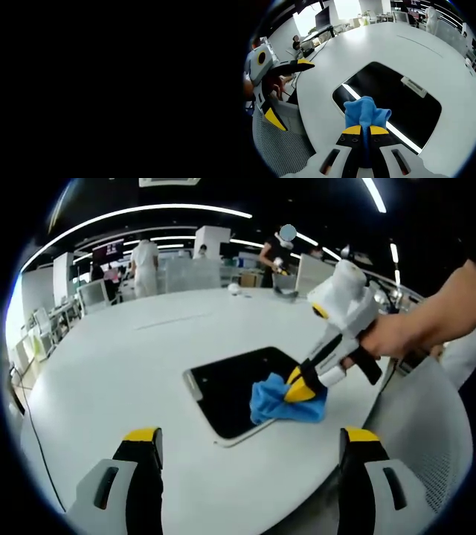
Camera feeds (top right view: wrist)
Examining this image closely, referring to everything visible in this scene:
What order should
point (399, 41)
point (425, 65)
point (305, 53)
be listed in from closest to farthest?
1. point (425, 65)
2. point (399, 41)
3. point (305, 53)

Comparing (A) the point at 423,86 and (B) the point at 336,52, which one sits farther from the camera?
(B) the point at 336,52

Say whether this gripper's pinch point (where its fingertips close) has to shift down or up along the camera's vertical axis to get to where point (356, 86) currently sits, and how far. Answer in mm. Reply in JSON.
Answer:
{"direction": "up", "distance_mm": 66}

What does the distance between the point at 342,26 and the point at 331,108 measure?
5329mm

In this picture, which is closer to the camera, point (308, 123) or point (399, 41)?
point (308, 123)

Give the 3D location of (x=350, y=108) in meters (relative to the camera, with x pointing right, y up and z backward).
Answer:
(-0.020, -0.030, -0.131)

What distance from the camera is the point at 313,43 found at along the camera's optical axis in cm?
184.0

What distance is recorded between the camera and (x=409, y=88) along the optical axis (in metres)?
0.153

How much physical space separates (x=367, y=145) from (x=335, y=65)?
25.6 centimetres

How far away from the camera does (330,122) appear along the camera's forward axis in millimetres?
147

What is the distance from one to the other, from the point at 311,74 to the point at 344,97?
0.202 meters

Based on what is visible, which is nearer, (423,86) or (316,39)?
(423,86)

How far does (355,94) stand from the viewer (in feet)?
0.556

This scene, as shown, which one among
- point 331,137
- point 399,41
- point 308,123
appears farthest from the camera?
point 399,41

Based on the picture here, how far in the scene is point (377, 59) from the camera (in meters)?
0.234

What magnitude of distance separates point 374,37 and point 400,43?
0.150 metres

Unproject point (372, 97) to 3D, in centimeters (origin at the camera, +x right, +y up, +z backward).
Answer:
(2.2, -1.3, -15.9)

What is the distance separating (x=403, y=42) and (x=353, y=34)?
34.5cm

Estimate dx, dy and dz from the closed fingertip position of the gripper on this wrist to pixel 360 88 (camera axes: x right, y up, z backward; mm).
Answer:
(-15, 61, -49)

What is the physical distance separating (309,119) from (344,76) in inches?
5.99

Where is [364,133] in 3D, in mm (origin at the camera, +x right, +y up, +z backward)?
(2, -58, -95)

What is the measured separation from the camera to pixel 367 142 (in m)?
0.084

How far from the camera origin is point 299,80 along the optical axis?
26.4cm

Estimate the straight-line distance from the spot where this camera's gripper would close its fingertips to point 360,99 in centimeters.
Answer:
4.3

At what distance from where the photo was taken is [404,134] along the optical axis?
0.107 metres

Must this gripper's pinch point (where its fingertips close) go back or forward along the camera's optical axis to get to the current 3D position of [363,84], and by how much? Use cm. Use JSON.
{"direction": "forward", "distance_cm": 5.5}

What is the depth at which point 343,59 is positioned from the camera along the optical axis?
0.877 ft
